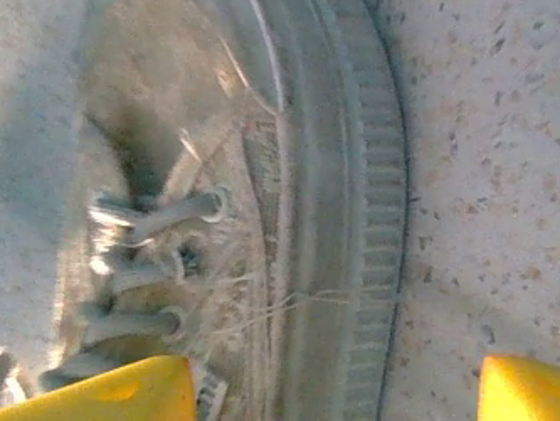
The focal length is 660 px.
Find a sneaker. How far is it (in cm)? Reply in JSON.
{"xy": [234, 231], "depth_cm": 15.7}
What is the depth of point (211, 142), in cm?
16.2
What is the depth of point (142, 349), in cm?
15.6
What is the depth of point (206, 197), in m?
0.161
